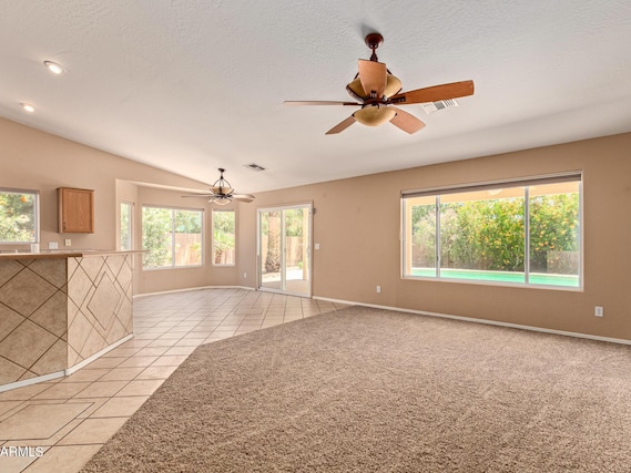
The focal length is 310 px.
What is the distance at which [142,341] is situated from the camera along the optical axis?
3.89 metres

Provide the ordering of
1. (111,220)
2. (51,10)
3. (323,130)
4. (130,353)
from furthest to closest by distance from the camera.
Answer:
(111,220) > (323,130) > (130,353) > (51,10)

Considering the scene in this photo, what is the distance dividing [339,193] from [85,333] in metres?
4.70

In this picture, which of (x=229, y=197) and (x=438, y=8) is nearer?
(x=438, y=8)

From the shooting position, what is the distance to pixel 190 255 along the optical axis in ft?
26.5

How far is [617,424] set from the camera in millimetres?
2037

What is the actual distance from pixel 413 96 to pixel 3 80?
4.82m

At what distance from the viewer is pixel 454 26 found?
2.19 metres

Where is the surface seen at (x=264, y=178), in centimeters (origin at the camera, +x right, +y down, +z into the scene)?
(-114, -129, 689)

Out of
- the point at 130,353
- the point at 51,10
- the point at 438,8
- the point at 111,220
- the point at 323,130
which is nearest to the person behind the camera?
the point at 438,8

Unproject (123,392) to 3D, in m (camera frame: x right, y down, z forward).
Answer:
(-1.59, 1.30, 2.57)

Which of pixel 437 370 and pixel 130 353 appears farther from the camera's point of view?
pixel 130 353

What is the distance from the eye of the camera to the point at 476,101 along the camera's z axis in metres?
3.18

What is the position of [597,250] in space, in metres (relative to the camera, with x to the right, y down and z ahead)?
(3.56, 0.18, 3.80)

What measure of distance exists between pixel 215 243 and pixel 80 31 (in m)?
6.13

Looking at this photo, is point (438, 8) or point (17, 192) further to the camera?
point (17, 192)

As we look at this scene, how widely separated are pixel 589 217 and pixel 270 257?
20.2ft

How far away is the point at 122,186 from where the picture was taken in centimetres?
670

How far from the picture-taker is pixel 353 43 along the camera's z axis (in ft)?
8.11

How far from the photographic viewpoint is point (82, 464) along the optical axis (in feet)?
5.65

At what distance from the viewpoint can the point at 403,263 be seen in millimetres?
5493

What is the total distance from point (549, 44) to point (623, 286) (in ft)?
10.2

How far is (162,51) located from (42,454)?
10.3 feet
